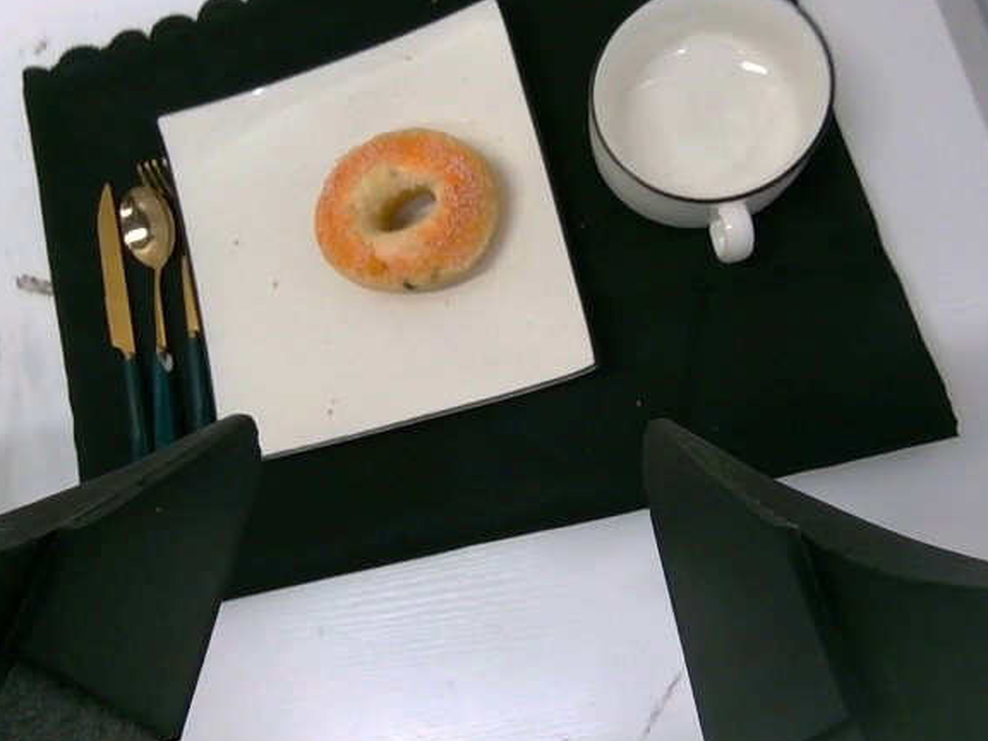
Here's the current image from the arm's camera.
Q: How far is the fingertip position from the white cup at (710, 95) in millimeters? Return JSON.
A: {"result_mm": 267}
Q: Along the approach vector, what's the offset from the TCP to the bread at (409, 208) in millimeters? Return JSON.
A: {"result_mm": 202}
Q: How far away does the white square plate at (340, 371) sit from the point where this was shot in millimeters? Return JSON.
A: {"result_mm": 369}
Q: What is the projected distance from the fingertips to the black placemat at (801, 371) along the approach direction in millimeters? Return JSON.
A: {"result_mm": 118}
